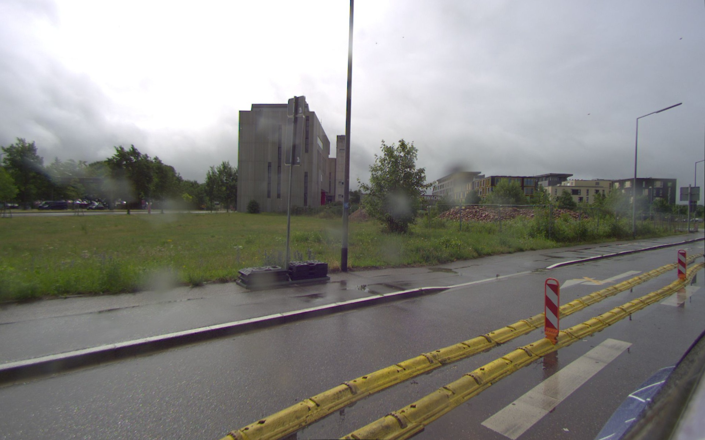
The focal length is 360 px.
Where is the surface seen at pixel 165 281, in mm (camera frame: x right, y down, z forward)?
(-3223, 1110, 6438)

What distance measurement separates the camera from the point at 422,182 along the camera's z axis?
20.4 m

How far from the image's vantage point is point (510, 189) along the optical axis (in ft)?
239

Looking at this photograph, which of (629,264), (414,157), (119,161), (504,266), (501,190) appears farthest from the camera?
(501,190)

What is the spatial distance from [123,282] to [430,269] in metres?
7.88

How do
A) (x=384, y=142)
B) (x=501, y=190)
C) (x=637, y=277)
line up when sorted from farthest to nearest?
1. (x=501, y=190)
2. (x=384, y=142)
3. (x=637, y=277)

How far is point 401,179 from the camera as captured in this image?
70.1ft

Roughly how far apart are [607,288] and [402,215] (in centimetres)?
1270

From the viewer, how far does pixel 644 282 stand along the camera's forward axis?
28.9 feet

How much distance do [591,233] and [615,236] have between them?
464 centimetres

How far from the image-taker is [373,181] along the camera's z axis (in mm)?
19741

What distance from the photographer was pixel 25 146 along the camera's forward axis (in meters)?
67.2

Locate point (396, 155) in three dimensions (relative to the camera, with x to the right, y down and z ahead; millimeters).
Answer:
(2606, -3107, 19458)

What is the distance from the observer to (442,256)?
11314 millimetres

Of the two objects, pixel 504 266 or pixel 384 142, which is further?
pixel 384 142

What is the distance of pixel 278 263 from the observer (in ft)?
24.9

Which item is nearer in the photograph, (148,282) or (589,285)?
(148,282)

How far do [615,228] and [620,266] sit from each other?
15.8 metres

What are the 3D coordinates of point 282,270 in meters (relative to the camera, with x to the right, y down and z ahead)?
(-1.25, 1.00, 6.96)

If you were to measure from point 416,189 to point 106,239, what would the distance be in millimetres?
14867

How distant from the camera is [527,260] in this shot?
1185cm

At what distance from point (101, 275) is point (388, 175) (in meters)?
17.4

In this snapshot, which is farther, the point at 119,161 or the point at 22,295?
the point at 119,161
